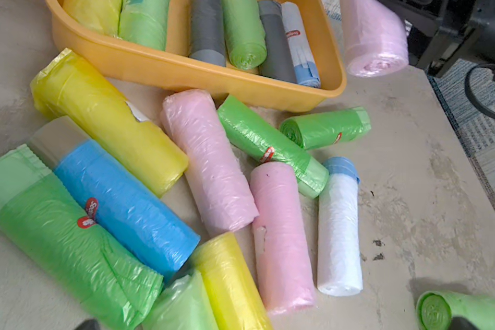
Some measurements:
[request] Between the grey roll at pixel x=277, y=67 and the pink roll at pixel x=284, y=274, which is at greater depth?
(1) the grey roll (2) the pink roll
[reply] 1
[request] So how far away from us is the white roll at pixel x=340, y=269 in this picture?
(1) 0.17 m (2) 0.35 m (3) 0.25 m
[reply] 2
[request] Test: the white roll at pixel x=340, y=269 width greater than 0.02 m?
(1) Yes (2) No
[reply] 1
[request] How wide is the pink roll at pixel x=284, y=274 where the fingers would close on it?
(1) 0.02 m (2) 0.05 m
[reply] 2
